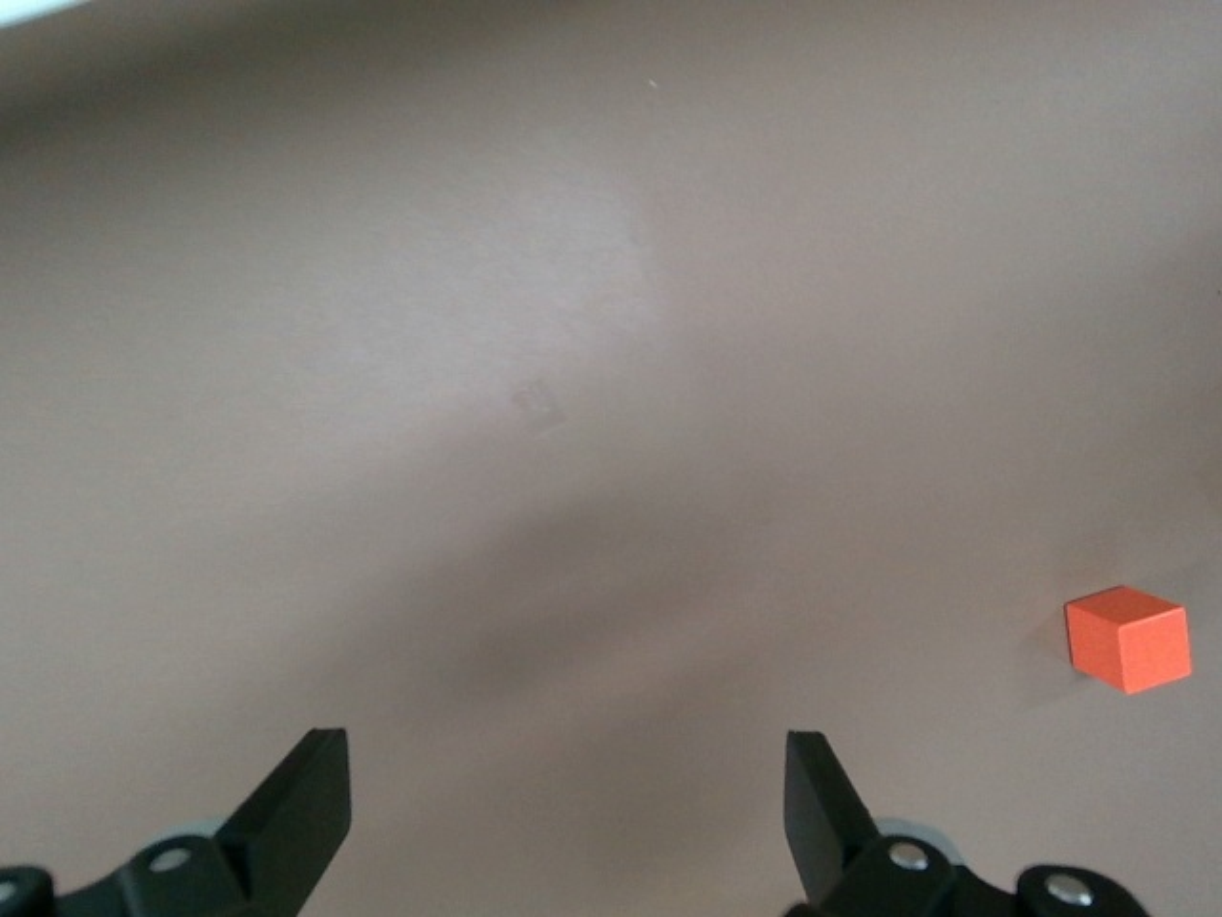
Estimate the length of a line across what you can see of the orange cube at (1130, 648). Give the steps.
Real size ≈ 7.0 cm
Opposite edges: (1122, 588), (1136, 690)
Apparent size = √((1136 − 1122)² + (690 − 588)²) = 103 px
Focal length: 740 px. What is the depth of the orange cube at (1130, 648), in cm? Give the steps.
Distance from the camera = focal length × real size ÷ apparent size = 740 × 7.0 ÷ 103 = 50.3 cm
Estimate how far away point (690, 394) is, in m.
0.46
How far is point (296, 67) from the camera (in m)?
0.40
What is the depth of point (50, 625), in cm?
41.9
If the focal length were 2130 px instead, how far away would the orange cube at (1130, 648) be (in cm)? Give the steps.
Distance from the camera = focal length × real size ÷ apparent size = 2130 × 7.0 ÷ 103 = 144.8 cm
